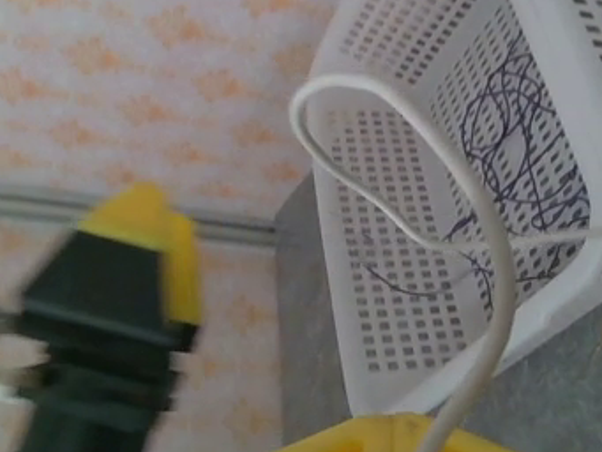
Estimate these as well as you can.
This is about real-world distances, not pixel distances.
Input: Distance of the spot at (239, 20) relative to the spot at (583, 173)? Answer in a sentence.
Output: The direct distance between the spot at (583, 173) and the spot at (239, 20) works out to 16.8 inches.
Input: From this vantage point, how far off is the spot at (142, 396)? Answer in a sentence.
Output: The camera is separated from the spot at (142, 396) by 11.4 inches.
Input: the spot at (80, 203) further than 80 inches from cam
Output: nope
Input: distance from camera to the spot at (239, 20)? Answer in a sentence.
Output: From the viewpoint of this photo, the spot at (239, 20) is 25.3 inches away.
Input: I'd like the distance from the camera to the spot at (583, 173). Answer in a sentence.
Output: In camera coordinates, the spot at (583, 173) has a depth of 11.7 inches.
Input: Can you tell me which is farther away, the spot at (119, 15) or the spot at (258, 368)? Answer in a sentence.
Output: Of the spot at (119, 15) and the spot at (258, 368), the one farther from the camera is the spot at (258, 368).
